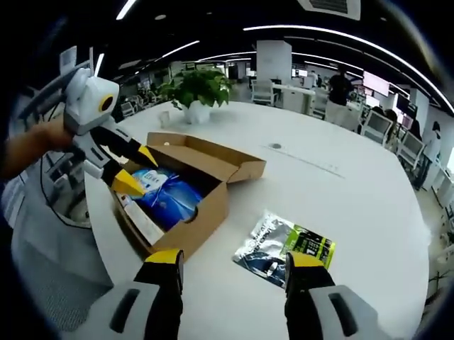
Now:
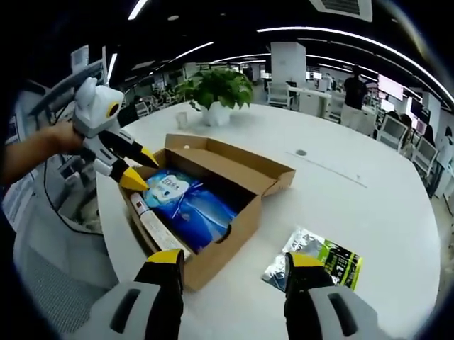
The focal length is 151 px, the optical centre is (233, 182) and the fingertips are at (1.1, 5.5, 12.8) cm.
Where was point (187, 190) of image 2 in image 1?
[165, 182]
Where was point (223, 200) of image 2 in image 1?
[195, 188]
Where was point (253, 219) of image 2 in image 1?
[221, 205]
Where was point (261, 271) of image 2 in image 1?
[231, 253]
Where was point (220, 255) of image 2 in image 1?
[190, 236]
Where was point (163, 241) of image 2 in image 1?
[143, 225]
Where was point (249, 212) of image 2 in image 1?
[216, 197]
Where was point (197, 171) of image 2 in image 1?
[175, 164]
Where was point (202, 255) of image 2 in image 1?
[171, 233]
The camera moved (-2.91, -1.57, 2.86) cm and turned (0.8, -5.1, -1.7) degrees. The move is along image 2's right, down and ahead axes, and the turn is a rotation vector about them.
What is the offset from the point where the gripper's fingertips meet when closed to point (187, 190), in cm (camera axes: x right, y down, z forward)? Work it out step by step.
Match in image 1: (165, 182)
Lens distortion: small
Corrected for the turn = (165, 182) rotated by (-0.8, 5.1, 1.7) degrees = (181, 182)
Parallax in y = 182 - 190 = -8 px, too small to triangulate
Depth ≈ 27.4 cm
Right of the camera ≈ -8.7 cm
Down from the camera ≈ 1.5 cm
From the fingertips = (right, down, depth) - fingertips = (-8.7, 1.5, 27.4) - (1.1, 5.5, 12.8) = (-9.8, -4.0, 14.6) cm
Between the fingers? no
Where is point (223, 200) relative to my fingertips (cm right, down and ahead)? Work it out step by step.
Match in image 1: (195, 188)
Lens distortion: too large to triangulate
Depth ≈ 24.4 cm
Right of the camera = (x - centre x) × depth / focal length = (223 - 233) × 24.4 / 151 = -1.6 cm
Down from the camera = (y - centre y) × depth / focal length = (200 - 182) × 24.4 / 151 = 2.9 cm
From the fingertips = (right, down, depth) - fingertips = (-1.6, 2.9, 24.4) - (1.1, 5.5, 12.8) = (-2.7, -2.6, 11.6) cm
Between the fingers? no
